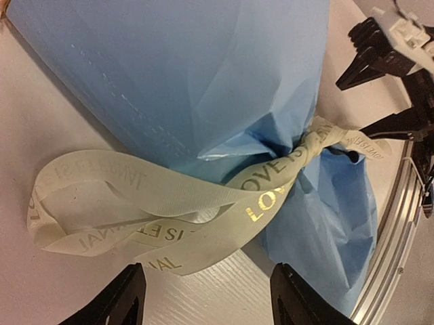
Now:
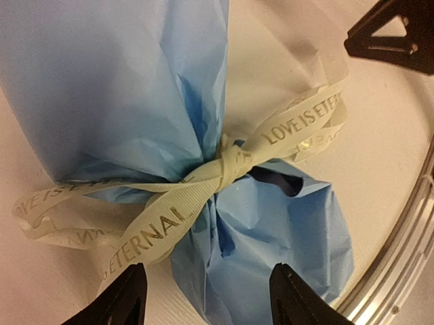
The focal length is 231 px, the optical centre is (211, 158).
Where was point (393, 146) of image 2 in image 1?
hidden
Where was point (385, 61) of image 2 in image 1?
moved
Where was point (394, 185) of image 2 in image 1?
[385, 165]
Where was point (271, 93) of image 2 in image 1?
hidden
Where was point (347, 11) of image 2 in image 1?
[339, 22]
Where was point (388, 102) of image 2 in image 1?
[375, 99]
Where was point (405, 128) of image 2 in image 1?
hidden
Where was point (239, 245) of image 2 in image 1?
[310, 205]
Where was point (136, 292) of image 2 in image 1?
on the gripper
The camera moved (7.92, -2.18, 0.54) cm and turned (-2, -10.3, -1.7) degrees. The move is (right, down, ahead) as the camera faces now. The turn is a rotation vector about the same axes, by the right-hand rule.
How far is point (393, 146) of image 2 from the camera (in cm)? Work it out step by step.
In image 1: hidden, so can't triangulate
Estimated depth ≈ 22.6 cm
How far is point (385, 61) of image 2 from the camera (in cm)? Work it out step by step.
In image 1: it moved, so can't triangulate
Estimated depth ≈ 13.7 cm
